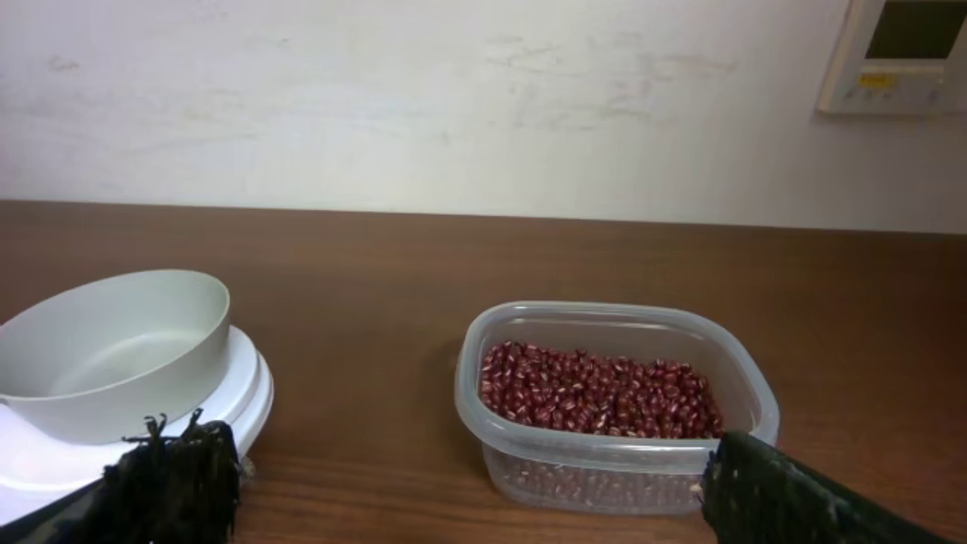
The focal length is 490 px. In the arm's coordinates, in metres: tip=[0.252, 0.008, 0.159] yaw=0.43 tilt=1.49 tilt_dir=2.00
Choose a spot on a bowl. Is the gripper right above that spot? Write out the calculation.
Bowl: pixel (115, 349)
Going straight down, the gripper lands: below the picture
Gap right in the picture ≈ -0.238 m
Gap up in the picture ≈ 0.185 m
Picture right, in the arm's axes = (cos(yaw), sin(yaw)) = (cos(0.43), sin(0.43)) = (0.909, 0.417)
Picture up, in the arm's axes = (-sin(yaw), cos(yaw)) = (-0.417, 0.909)
Move = gap right · picture right + gap up · picture up = -0.238 · (0.909, 0.417) + 0.185 · (-0.417, 0.909) = (-0.293, 0.069) m
Goal = tip + move = (0.252, 0.008) + (-0.293, 0.069) = (-0.041, 0.077) m
Distance to move = √((-0.293)² + 0.069²) = 0.301 m
Lined up (within 0.02 m)? 0.301 ≥ 0.02, so no
